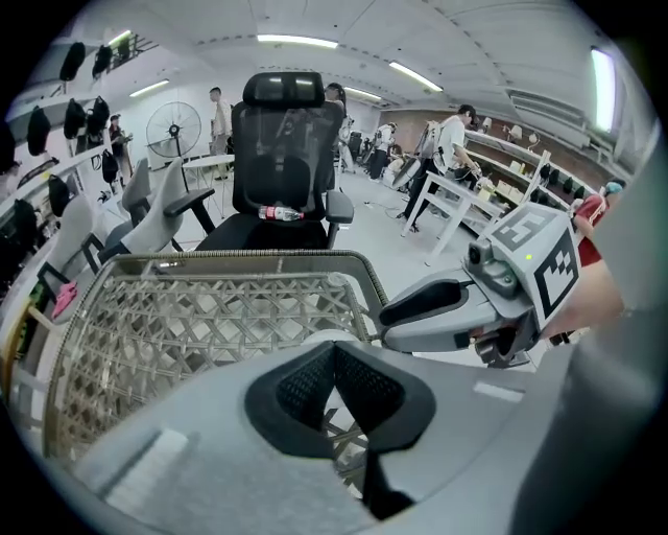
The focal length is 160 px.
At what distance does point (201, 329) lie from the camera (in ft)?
0.571

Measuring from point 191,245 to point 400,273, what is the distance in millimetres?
1898

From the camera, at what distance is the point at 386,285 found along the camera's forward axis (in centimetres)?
117.1

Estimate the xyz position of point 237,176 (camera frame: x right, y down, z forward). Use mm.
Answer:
(-459, -428, 644)

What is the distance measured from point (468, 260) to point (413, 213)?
1732 mm

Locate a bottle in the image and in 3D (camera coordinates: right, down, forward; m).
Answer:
[283, 214], at (-0.244, -0.249, 0.762)

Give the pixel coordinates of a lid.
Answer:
(330, 332)

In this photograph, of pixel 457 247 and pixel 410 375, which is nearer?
pixel 410 375

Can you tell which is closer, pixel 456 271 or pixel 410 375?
pixel 410 375

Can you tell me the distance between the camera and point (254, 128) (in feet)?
1.760

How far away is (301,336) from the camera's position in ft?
0.650

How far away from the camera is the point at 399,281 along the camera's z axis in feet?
4.022

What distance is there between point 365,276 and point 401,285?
3.416 ft

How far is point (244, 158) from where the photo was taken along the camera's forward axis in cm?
60.7

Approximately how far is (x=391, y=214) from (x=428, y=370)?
247.6 centimetres

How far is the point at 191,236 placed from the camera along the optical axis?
4.062 ft

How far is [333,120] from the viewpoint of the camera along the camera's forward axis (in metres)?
0.550

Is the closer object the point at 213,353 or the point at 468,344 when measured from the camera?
the point at 468,344

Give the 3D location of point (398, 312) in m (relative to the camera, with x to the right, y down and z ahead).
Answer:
(0.078, 0.058, 0.171)
